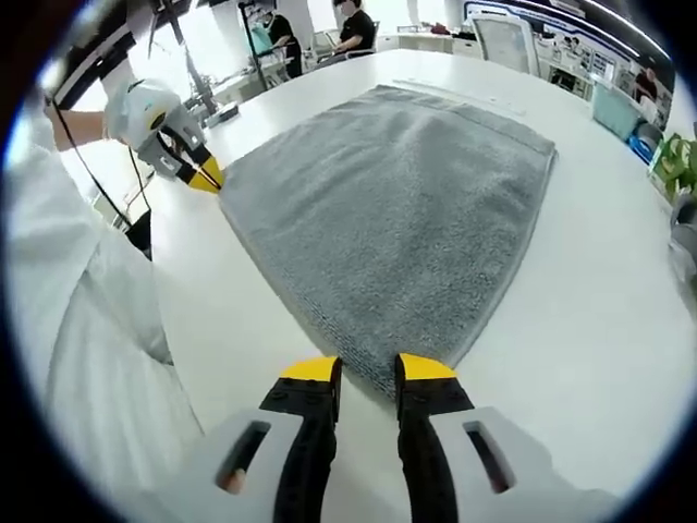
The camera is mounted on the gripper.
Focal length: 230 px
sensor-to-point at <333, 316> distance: 14.1 centimetres.
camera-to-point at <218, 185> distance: 25.2 centimetres.
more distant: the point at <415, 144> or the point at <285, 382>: The point at <415, 144>.
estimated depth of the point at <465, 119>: 25.5 centimetres.
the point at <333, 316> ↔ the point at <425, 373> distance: 7.0 centimetres.
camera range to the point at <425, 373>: 8.9 centimetres.
